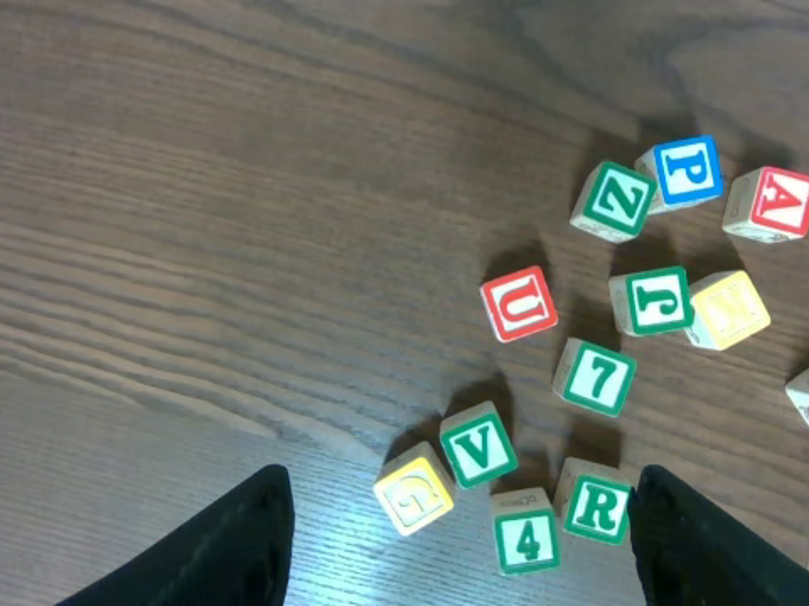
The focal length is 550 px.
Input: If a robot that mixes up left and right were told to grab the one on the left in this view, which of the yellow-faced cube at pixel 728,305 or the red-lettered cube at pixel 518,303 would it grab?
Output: the yellow-faced cube
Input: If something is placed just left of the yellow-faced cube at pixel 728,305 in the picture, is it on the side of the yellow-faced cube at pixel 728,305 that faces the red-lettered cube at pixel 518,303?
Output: yes
